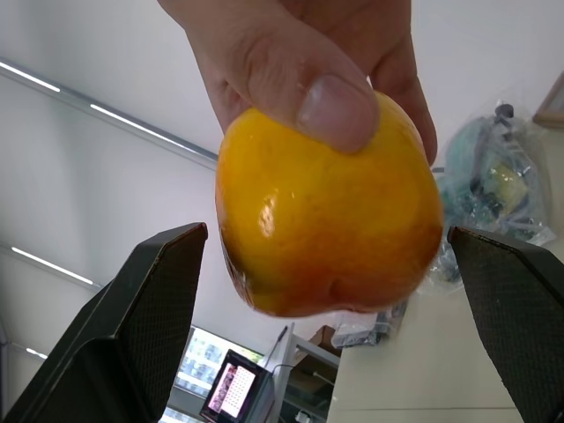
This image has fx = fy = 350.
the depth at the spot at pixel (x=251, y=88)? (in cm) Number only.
7.9

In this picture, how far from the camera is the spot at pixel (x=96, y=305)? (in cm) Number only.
6.5

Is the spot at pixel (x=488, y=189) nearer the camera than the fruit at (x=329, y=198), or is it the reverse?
fruit at (x=329, y=198)

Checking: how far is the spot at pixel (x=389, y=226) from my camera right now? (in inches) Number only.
3.1

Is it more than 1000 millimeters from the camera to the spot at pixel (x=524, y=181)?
No.

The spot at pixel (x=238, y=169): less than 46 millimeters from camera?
No.

